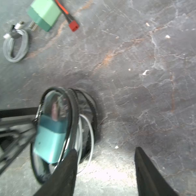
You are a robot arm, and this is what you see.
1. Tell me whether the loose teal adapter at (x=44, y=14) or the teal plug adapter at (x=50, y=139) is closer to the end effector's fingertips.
teal plug adapter
